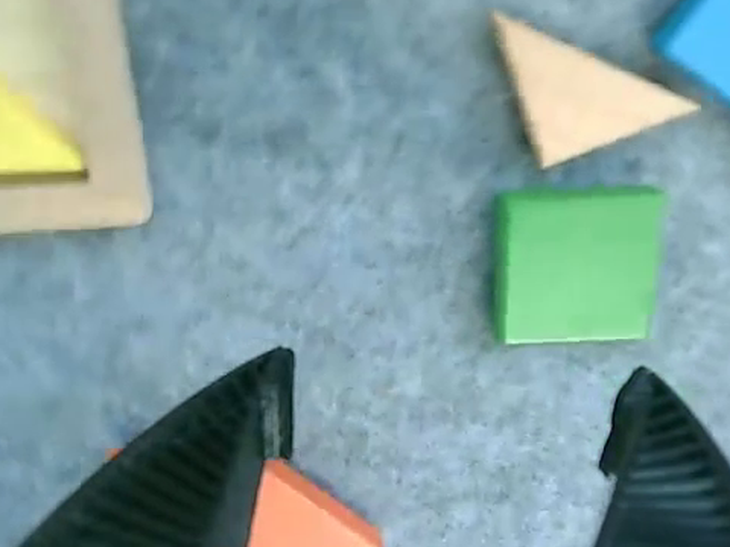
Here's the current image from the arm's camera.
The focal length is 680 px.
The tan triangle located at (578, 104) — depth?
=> about 14.0 cm
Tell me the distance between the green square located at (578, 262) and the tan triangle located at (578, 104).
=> about 3.5 cm
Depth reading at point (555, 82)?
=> about 13.8 cm
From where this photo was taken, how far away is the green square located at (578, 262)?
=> about 15.3 cm
